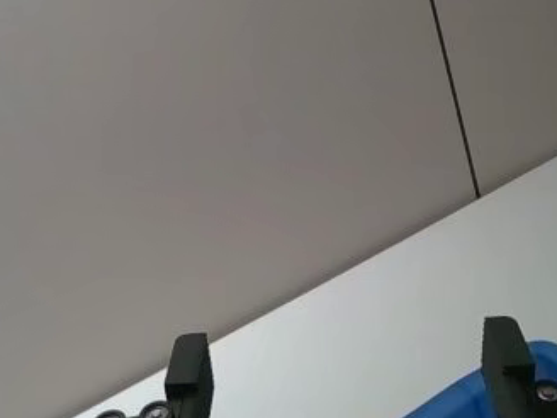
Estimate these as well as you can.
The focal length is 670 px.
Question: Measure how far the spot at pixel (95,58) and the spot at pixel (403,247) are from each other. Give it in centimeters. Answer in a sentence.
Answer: distance from the spot at pixel (95,58) to the spot at pixel (403,247) is roughly 31.0 centimeters

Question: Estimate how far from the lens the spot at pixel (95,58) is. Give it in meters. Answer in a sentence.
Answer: The distance from the camera to the spot at pixel (95,58) is 0.472 meters.

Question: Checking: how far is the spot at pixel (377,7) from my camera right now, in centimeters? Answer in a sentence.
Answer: The depth of the spot at pixel (377,7) is 55.3 centimeters.

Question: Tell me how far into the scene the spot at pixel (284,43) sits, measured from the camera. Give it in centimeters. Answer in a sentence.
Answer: The spot at pixel (284,43) sits 52.7 centimeters from the camera.

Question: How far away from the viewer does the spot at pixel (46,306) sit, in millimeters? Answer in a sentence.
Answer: The spot at pixel (46,306) is at a depth of 502 millimeters.

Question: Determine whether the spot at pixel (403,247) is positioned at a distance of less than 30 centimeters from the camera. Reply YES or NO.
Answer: NO

